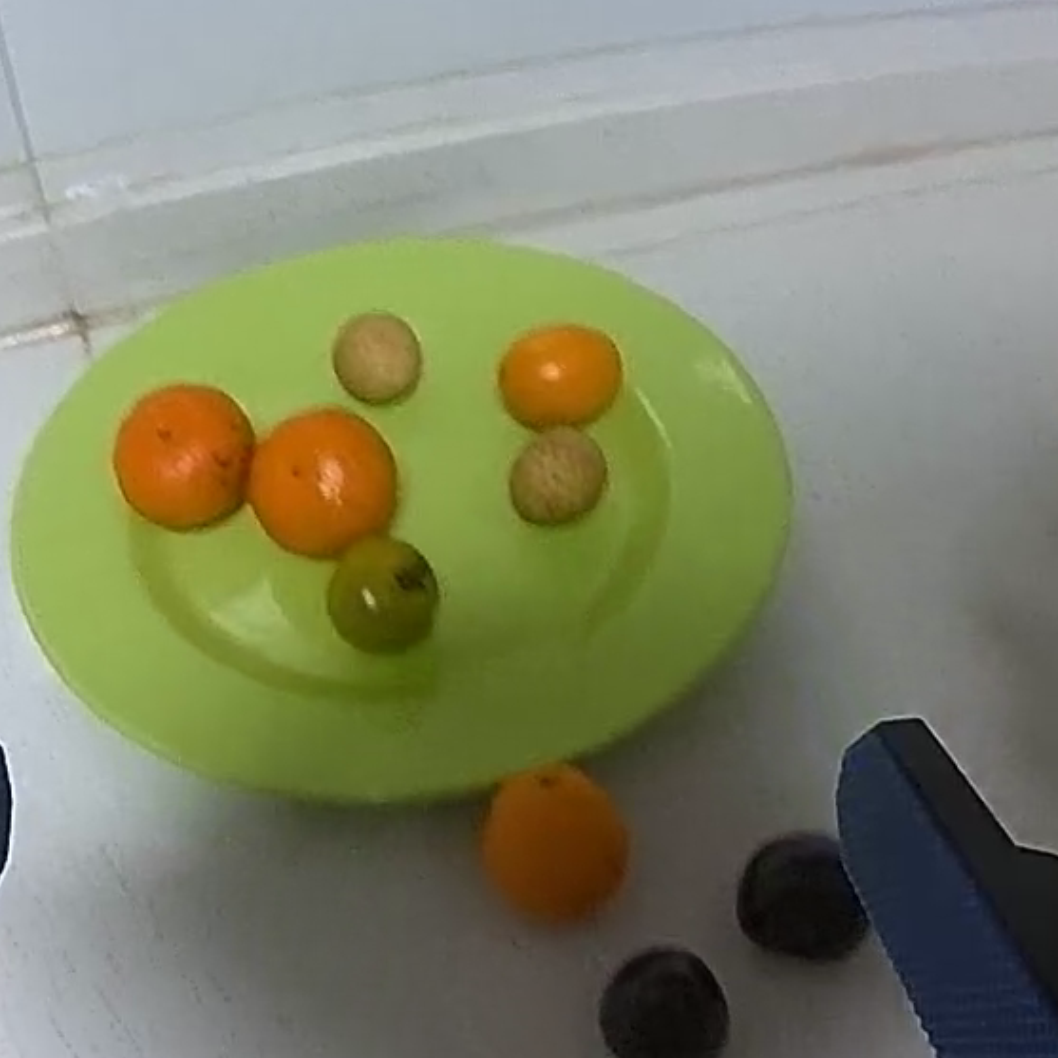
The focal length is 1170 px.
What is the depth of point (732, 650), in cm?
26.8
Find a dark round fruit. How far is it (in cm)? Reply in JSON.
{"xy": [663, 1017], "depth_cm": 19.8}
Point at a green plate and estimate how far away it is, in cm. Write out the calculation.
Location: (200, 639)
Edge pixels: (24, 614), (776, 426)
Size in the image = √((776 - 24)² + (614 - 426)²) = 775 px
Physical size ≈ 21.2 cm
Distance from the camera = focal length · physical size / size in the image = 1170 · 21.2 / 775 = 32.0 cm
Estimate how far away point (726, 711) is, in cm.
27.4
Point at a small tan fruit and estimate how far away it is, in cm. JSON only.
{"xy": [557, 475], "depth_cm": 30.7}
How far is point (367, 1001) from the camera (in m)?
0.224
